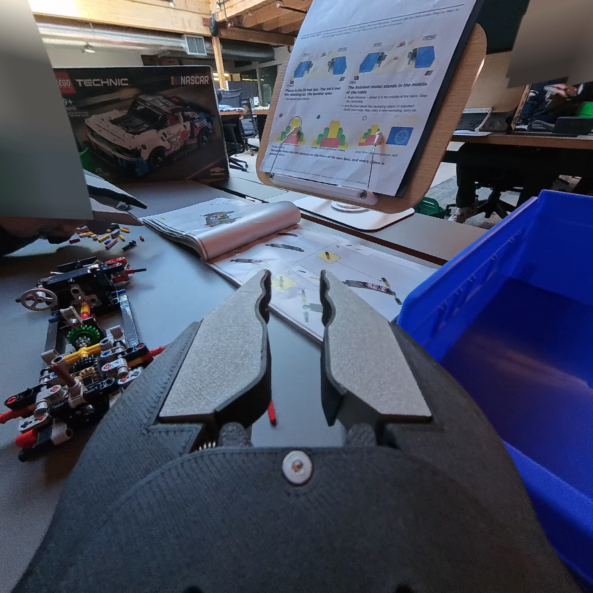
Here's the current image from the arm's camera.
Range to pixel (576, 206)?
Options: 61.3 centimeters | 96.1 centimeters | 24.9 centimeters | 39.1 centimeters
24.9 centimeters
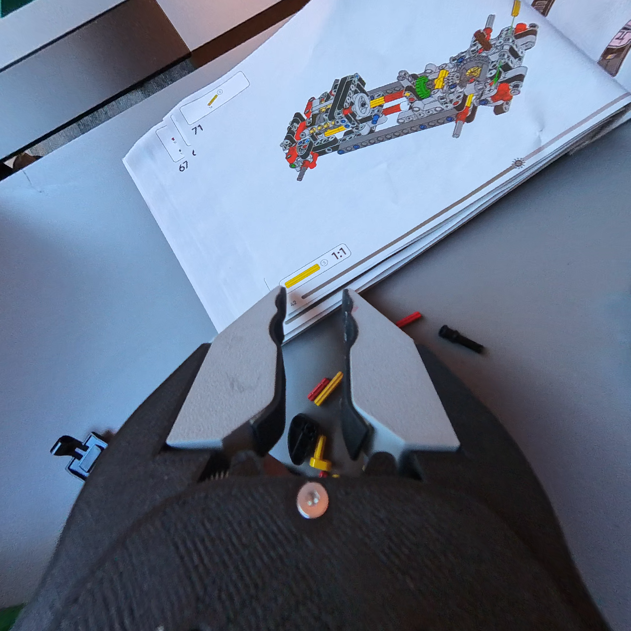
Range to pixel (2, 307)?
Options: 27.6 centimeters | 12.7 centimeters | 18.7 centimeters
18.7 centimeters
